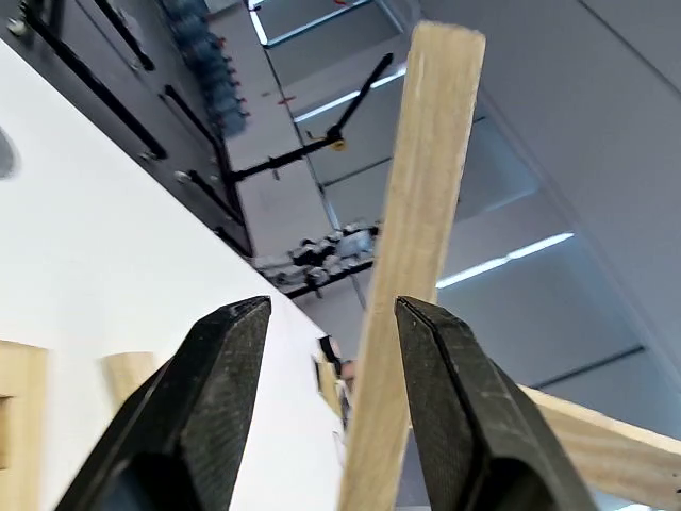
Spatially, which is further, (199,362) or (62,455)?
(62,455)

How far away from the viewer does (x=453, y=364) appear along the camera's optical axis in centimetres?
6.3

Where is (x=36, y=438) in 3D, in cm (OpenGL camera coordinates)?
(-16.0, -8.4, -16.7)

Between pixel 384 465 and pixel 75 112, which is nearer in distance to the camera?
pixel 384 465

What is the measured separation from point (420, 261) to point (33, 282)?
275mm

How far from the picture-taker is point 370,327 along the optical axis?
0.120m

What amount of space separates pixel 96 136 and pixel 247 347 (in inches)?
16.42

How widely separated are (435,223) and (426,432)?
0.068 m

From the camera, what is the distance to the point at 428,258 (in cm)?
11.4

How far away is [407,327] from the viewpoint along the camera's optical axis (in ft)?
0.294

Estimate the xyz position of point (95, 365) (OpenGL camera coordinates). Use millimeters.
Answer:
(-193, -69, -253)

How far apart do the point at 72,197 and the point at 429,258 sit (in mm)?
340

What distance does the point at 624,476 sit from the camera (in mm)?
107

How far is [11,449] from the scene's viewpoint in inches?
6.01

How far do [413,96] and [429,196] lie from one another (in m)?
0.036

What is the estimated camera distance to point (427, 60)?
0.111 meters

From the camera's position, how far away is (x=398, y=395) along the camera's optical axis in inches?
4.51

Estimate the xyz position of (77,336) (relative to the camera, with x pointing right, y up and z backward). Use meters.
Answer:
(-0.202, -0.045, -0.247)

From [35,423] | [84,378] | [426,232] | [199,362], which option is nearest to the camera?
[199,362]

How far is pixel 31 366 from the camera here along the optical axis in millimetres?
178

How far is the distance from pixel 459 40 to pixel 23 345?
257mm

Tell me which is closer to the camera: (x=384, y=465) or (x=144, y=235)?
(x=384, y=465)

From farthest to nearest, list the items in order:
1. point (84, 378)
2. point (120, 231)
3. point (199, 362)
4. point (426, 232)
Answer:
point (120, 231) > point (84, 378) > point (426, 232) > point (199, 362)
